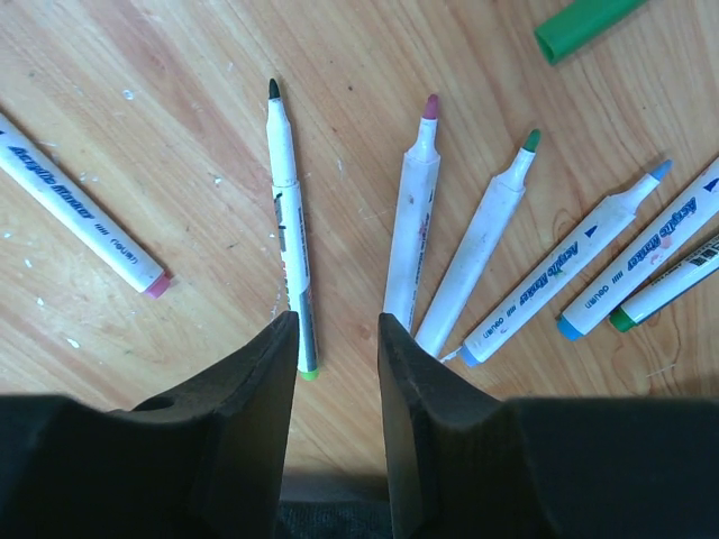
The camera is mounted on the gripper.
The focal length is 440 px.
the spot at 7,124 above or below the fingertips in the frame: above
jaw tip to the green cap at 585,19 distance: 118 mm
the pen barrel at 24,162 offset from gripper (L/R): 109 mm to the left
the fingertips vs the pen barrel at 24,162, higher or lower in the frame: lower
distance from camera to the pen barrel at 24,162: 150 mm
